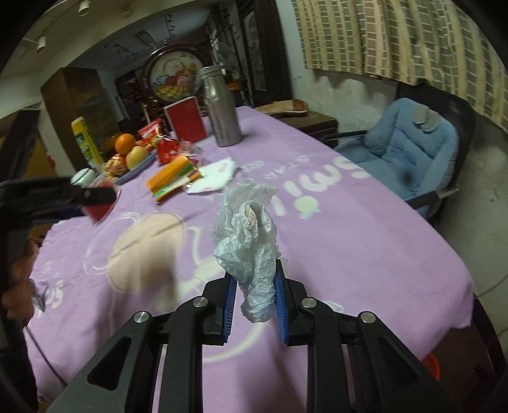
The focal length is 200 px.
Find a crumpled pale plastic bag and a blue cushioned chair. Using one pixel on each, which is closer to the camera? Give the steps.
Crumpled pale plastic bag: at (247, 235), depth ~ 10.8 cm
Blue cushioned chair: at (403, 146), depth ~ 58.0 cm
Comparison: 10.8 < 58.0
Answer: crumpled pale plastic bag
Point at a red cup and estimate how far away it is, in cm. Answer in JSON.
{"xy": [101, 206], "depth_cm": 15.0}
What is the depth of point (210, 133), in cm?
59.5
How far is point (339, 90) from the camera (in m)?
1.02
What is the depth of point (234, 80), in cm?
228.5
